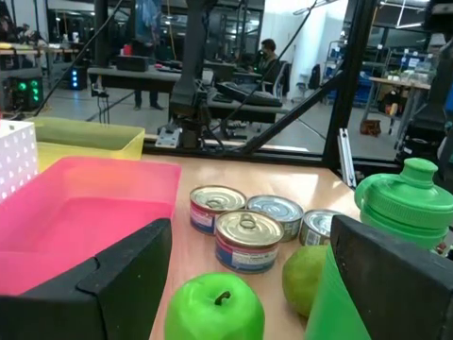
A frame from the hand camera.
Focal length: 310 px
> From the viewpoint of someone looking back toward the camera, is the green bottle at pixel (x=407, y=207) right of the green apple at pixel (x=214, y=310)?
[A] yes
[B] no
[B]
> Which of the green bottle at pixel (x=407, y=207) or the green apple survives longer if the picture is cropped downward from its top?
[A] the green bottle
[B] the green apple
[B]
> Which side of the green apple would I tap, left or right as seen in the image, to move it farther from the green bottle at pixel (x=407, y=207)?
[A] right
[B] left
[A]
